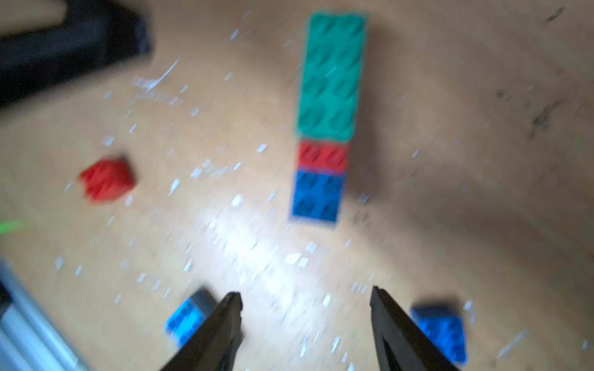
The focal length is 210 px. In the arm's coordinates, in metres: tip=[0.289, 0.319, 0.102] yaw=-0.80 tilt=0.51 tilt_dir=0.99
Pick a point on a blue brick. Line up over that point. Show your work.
Blue brick: pixel (318, 188)
Spot straight below the gripper: (312, 248)
Offset right in the image ~ 0.007 m
Offset up in the image ~ 0.049 m
Image right, in the arm's axes = (cos(yaw), sin(yaw)) = (cos(-0.80), sin(-0.80)) = (0.697, -0.717)
Image up, in the arm's axes = (-sin(yaw), cos(yaw)) = (0.717, 0.697)
Move = offset right * image right + offset up * image up = 0.007 * (0.697, -0.717) + 0.049 * (0.717, 0.697) = (0.040, 0.029) m
Target = tip + move = (0.289, 0.319) + (0.040, 0.029) = (0.329, 0.348) m
Length of the move = sqrt(0.040**2 + 0.029**2) = 0.049 m
Lined up to begin with (within 0.02 m)? 0.049 >= 0.02, so no
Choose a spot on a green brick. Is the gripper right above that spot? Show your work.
Green brick: pixel (333, 68)
Spot straight below the gripper: (312, 248)
Offset right in the image ~ 0.015 m
Offset up in the image ~ 0.109 m
Image right, in the arm's axes = (cos(yaw), sin(yaw)) = (cos(-0.80), sin(-0.80)) = (0.697, -0.717)
Image up, in the arm's axes = (-sin(yaw), cos(yaw)) = (0.717, 0.697)
Move = offset right * image right + offset up * image up = 0.015 * (0.697, -0.717) + 0.109 * (0.717, 0.697) = (0.089, 0.065) m
Target = tip + move = (0.289, 0.319) + (0.089, 0.065) = (0.378, 0.384) m
Length of the move = sqrt(0.089**2 + 0.065**2) = 0.110 m
Lined up (within 0.02 m)? 0.110 >= 0.02, so no
